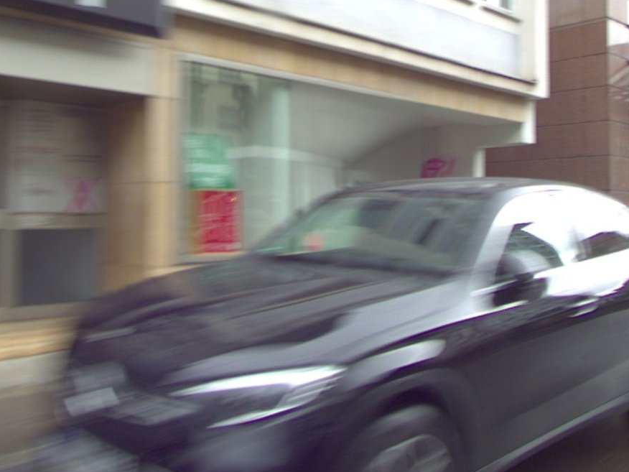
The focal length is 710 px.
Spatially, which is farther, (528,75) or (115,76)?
(528,75)

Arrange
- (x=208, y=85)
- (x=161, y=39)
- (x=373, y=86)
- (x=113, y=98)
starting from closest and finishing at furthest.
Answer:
1. (x=161, y=39)
2. (x=113, y=98)
3. (x=208, y=85)
4. (x=373, y=86)

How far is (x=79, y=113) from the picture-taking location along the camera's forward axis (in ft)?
23.6

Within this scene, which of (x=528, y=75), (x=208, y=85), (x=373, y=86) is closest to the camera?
(x=208, y=85)

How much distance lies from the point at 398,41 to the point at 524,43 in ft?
12.1

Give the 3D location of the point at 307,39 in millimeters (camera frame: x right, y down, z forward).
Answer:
(-91, -2185, 8159)

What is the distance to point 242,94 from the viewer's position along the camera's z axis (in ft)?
27.8

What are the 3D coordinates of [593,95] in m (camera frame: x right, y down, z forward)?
(5.48, -2.68, 14.50)

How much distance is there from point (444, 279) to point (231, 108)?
12.8 feet

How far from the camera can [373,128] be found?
31.9 feet

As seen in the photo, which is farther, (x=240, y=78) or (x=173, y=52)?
(x=240, y=78)

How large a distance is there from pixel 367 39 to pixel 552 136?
7.71 m

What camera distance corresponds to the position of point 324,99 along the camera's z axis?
9.49m

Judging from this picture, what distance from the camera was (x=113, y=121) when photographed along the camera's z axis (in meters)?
7.36

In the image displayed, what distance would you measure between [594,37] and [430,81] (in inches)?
244

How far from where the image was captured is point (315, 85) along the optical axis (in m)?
8.59

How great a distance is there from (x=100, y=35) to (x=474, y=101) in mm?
6213

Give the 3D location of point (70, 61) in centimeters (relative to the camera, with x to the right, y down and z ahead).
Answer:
(-216, -148, 607)

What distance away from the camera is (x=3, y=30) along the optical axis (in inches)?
222

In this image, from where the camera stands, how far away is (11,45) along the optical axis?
570 centimetres

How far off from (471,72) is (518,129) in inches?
84.5

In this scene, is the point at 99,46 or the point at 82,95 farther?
the point at 82,95

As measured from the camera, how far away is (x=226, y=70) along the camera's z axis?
7.63m
